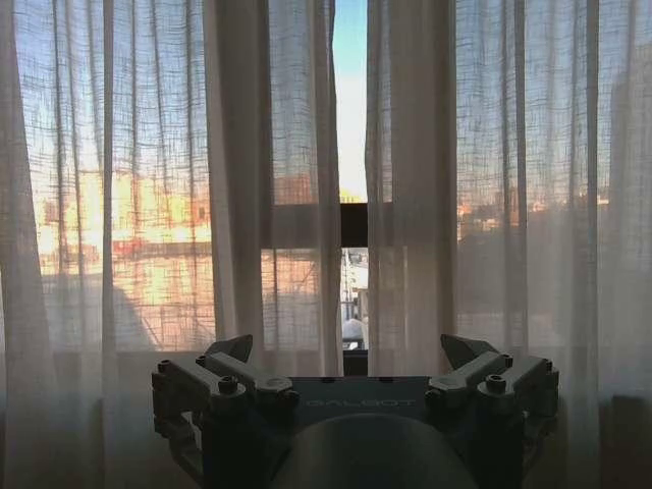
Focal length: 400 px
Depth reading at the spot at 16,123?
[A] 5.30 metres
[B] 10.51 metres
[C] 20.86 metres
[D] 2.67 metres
D

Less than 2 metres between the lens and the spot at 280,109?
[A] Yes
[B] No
B

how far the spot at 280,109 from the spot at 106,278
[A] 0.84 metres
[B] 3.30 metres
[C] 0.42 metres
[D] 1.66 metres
D

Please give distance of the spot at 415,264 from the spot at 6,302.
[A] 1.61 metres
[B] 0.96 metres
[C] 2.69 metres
C

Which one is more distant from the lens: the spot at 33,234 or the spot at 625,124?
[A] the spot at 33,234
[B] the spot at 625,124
A

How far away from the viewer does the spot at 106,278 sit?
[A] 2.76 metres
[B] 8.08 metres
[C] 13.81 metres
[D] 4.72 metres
A

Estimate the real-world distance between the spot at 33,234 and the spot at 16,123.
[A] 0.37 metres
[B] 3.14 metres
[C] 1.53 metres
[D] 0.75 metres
D

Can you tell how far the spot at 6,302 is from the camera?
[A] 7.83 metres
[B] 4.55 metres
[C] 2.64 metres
C

